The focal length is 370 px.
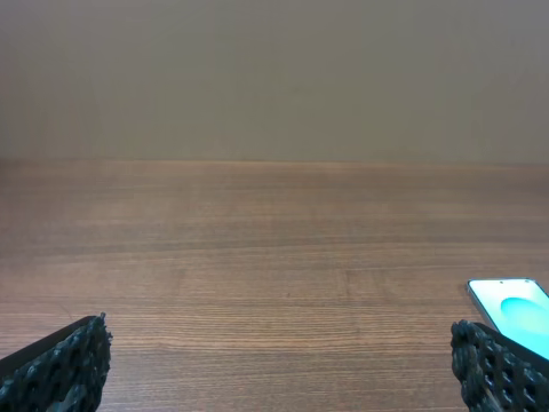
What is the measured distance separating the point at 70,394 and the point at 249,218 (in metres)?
0.40

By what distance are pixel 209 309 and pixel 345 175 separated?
0.33 meters

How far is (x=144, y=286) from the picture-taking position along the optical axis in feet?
1.20

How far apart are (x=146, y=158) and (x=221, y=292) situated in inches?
14.38

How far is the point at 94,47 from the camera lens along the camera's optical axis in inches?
21.78

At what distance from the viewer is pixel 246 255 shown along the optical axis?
1.345ft

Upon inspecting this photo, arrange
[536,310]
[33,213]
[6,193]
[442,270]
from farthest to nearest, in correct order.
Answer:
[6,193]
[33,213]
[442,270]
[536,310]

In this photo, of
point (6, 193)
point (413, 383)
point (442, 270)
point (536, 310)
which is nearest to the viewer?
point (413, 383)

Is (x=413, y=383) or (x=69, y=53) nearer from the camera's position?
(x=413, y=383)

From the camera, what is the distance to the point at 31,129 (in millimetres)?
617

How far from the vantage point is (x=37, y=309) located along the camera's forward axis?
0.34 meters

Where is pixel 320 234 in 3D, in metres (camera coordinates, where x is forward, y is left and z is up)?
(0.445, -0.056, -0.034)

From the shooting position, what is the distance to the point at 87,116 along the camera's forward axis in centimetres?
60.5

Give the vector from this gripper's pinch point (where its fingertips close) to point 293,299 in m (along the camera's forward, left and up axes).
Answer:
(0.255, -0.015, -0.054)

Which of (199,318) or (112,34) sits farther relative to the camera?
(112,34)

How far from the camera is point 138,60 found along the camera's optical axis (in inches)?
22.08

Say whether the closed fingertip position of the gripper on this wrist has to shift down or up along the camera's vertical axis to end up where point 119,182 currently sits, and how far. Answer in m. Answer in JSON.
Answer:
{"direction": "up", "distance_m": 0.069}

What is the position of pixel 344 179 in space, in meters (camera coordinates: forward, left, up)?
(0.578, -0.111, 0.042)

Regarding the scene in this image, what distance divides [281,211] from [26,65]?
1.461ft

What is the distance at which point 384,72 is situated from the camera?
1.841 ft

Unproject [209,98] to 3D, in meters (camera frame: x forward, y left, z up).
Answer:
(0.588, 0.101, 0.168)

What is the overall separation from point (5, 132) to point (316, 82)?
1.682 feet

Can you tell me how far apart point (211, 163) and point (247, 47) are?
0.19 metres

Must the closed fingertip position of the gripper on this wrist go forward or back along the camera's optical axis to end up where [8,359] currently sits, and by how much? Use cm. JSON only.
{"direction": "back", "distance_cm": 2.5}

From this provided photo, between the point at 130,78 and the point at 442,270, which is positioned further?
the point at 130,78

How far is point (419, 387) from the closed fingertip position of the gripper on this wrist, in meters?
0.23

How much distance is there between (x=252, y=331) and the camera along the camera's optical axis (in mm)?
318
